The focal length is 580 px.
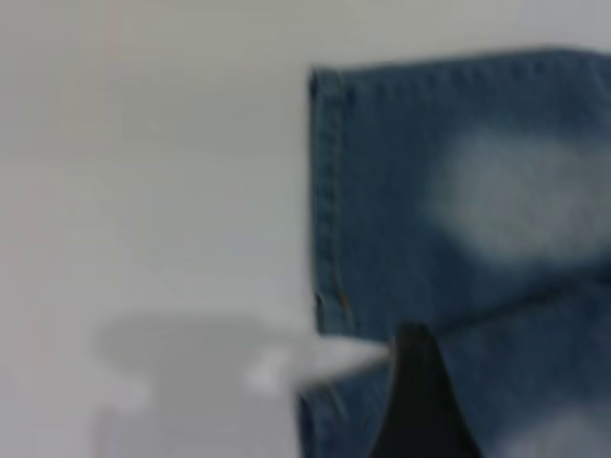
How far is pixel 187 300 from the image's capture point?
0.356 meters

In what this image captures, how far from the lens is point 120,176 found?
0.369 m

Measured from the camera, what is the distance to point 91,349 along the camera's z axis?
1.108ft

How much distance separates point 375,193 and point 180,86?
149 mm

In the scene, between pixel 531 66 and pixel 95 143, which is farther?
pixel 531 66

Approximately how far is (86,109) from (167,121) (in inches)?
1.98

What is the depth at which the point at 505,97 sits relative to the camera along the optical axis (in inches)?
16.84

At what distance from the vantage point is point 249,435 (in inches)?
13.46

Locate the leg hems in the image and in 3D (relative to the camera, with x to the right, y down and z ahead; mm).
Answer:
(329, 200), at (12, -23, 387)

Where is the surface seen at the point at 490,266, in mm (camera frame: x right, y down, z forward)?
(119, 21, 393)

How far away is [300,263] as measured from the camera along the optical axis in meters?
0.374

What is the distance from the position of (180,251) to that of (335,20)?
204 mm

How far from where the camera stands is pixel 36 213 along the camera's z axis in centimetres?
35.3

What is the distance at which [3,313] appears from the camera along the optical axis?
0.334 meters

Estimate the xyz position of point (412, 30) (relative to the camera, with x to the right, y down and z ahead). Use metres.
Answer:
(0.075, -0.153, 0.437)

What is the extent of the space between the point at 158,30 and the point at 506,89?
25.0 centimetres

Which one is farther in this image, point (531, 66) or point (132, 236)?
point (531, 66)
